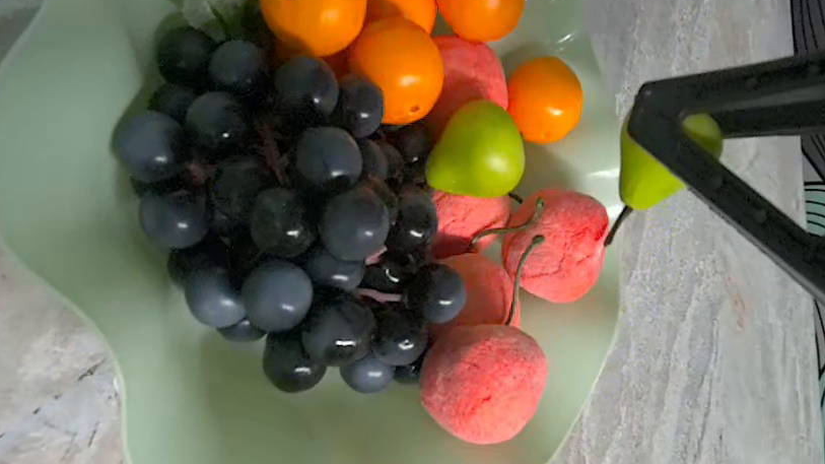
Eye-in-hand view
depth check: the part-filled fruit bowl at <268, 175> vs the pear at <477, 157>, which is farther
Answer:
The pear.
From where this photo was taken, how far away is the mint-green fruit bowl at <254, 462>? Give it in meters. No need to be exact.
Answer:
0.19 m.
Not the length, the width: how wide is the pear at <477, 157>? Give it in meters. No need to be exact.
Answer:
0.03 m.
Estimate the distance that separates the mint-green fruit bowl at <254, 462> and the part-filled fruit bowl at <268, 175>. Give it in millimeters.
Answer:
74 mm.
